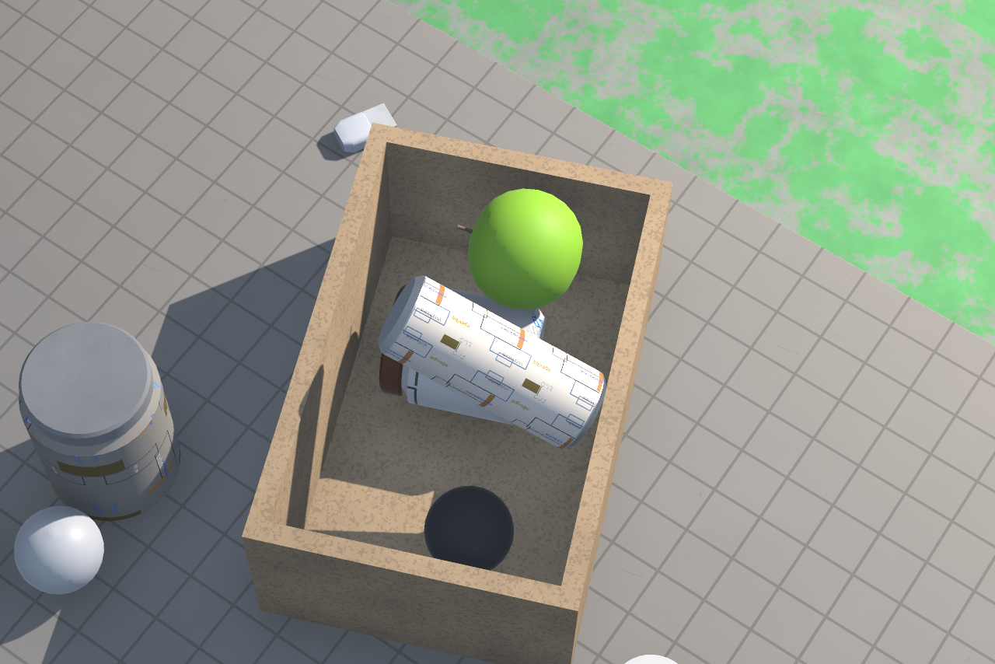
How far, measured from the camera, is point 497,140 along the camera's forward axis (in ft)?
4.711

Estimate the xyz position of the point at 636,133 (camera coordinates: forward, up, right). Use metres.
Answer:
(2.245, 0.224, 0.157)

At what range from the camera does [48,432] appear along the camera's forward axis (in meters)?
1.186

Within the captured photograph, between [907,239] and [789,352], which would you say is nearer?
[789,352]

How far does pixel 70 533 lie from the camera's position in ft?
4.024

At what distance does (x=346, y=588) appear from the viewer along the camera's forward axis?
119.0 centimetres

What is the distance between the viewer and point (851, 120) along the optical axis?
225.8 cm

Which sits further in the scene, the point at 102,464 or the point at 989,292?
the point at 989,292

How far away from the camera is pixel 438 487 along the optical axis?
1300 millimetres

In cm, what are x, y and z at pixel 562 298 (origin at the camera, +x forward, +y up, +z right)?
(137.0, 2.3, 4.5)

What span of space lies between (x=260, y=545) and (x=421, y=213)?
297 millimetres

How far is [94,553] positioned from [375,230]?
0.279 metres

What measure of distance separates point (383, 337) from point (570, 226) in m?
0.147

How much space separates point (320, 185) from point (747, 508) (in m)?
0.381

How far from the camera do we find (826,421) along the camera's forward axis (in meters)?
1.331

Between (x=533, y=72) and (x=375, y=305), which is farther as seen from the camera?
(x=533, y=72)

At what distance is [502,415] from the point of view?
3.937ft

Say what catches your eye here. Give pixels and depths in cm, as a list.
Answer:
- ball [58, 550]: 122.1 cm
